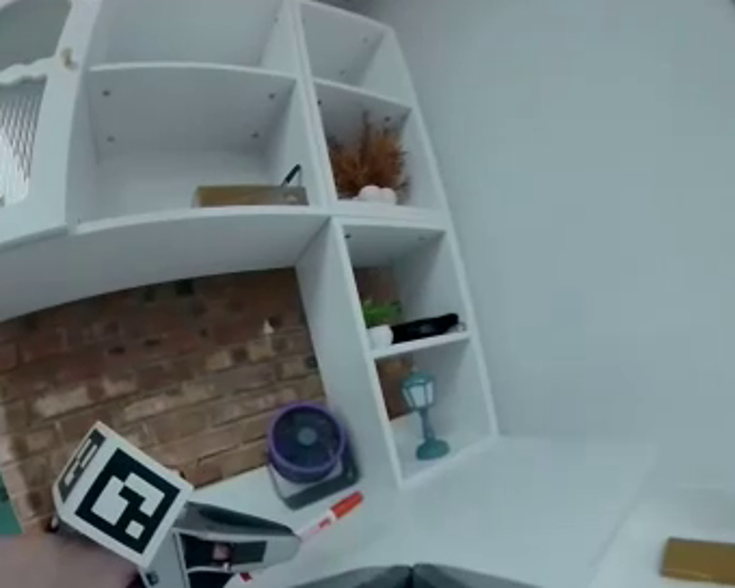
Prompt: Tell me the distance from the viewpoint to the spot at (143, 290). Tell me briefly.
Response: I'd estimate 26.7 inches.

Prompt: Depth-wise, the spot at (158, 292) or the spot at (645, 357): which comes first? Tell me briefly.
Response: Going with the spot at (645, 357).

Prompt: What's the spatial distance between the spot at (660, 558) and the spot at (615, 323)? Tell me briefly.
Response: Just about 17.3 inches.

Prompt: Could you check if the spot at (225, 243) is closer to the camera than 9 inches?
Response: nope

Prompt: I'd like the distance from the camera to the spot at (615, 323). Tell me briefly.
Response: About 21.3 inches from the camera.

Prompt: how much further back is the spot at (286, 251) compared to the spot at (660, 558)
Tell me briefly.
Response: Around 18.3 inches deeper.

